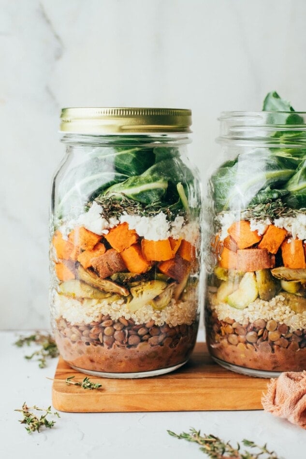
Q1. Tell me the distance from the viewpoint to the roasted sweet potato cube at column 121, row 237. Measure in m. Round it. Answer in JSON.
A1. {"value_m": 0.56}

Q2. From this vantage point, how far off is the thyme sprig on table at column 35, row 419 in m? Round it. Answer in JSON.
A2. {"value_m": 0.55}

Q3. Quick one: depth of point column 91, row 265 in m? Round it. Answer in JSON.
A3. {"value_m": 0.57}

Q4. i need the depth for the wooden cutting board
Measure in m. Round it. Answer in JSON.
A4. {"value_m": 0.57}

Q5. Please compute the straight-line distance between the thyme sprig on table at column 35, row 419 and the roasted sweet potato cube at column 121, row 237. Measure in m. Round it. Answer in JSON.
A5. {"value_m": 0.13}

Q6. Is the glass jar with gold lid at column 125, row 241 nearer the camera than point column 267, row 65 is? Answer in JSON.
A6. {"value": true}

